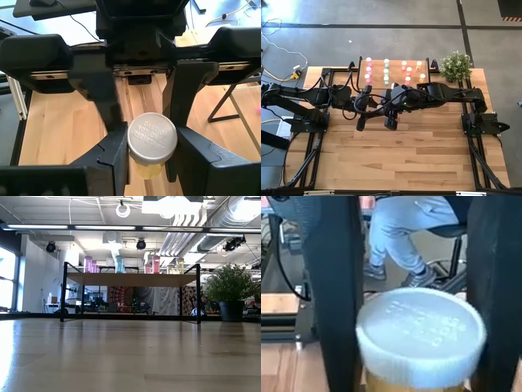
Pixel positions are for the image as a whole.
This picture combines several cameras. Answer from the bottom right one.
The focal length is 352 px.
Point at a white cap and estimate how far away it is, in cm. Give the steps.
Position in the image: (420, 339)
Edges: (357, 338), (484, 338)
Size in pixels = 484 − 357 = 127 px
True size ≈ 2.8 cm
Depth = focal length × true size / size in pixels = 352 × 2.8 / 127 = 7.8 cm
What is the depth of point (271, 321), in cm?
68.7
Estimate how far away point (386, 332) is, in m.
0.08
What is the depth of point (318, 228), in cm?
8.1
